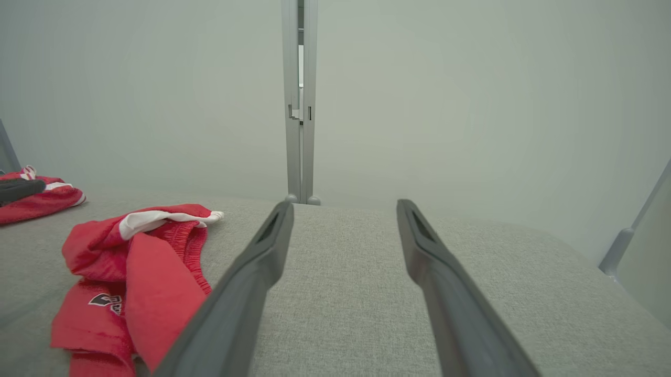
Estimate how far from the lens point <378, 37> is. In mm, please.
597
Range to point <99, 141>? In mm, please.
774
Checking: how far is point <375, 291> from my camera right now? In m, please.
0.28
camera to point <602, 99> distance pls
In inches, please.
24
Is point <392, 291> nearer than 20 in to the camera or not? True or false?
True.
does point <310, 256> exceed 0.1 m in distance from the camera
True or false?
True.
